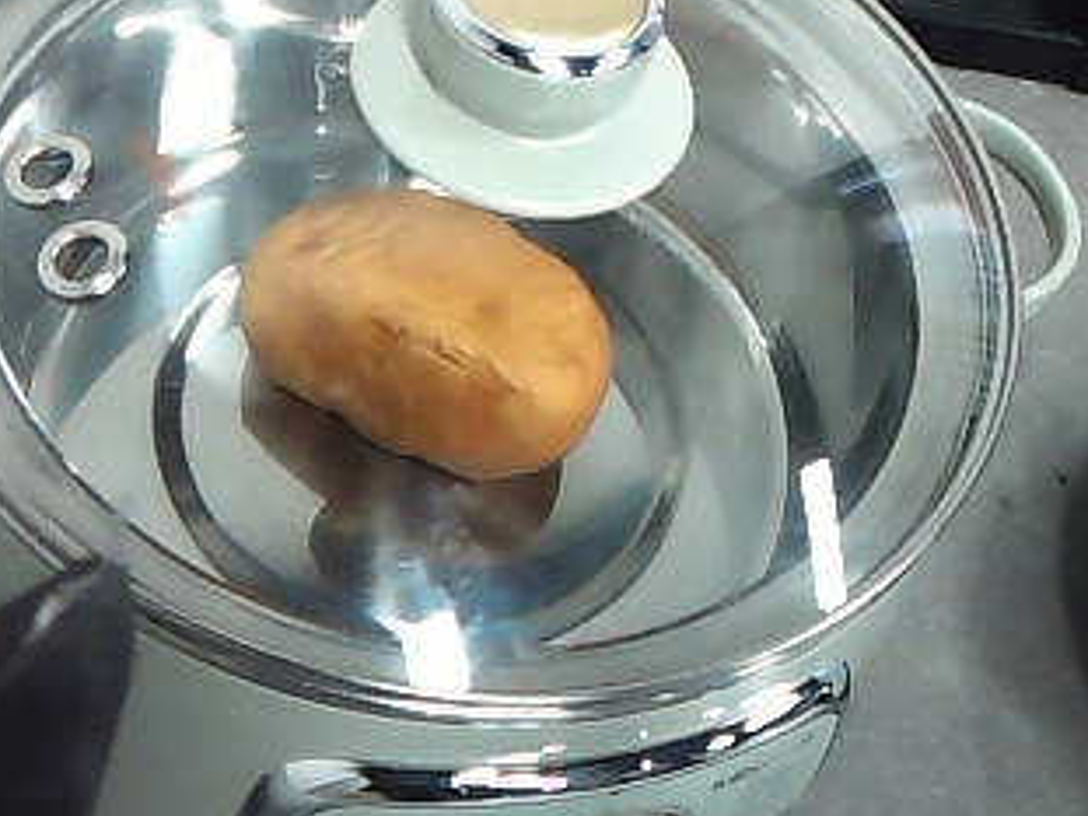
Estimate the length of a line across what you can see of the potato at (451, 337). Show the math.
Physical size: about 9.1 cm
Opposite edges: (271, 231), (590, 420)
Size in pixels = sqrt((590 - 271)^2 + (420 - 231)^2) = 371 px
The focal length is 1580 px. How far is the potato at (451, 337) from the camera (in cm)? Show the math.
Distance = focal length * physical size / size in pixels = 1580 * 9.1 / 371 = 38.8 cm
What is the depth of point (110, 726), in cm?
11.7
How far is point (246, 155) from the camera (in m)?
0.402
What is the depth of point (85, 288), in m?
0.286
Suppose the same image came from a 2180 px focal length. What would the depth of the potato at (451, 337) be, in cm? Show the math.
Distance = focal length * physical size / size in pixels = 2180 * 9.1 / 371 = 53.5 cm
